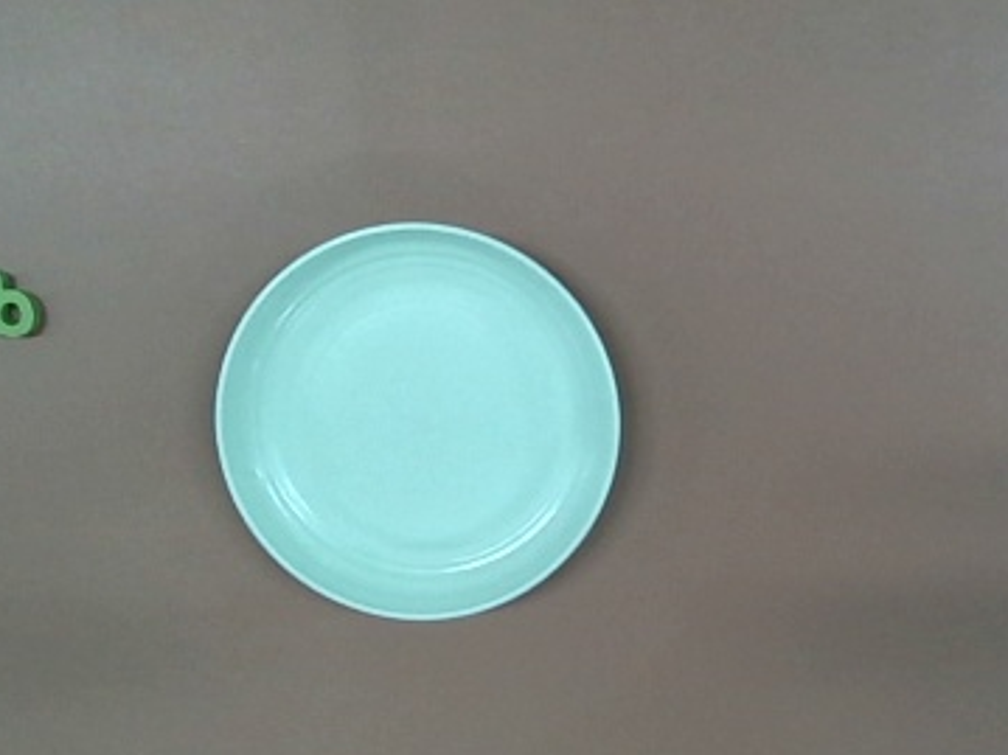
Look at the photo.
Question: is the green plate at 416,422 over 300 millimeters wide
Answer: no

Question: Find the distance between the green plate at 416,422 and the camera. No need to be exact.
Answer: 55 centimeters

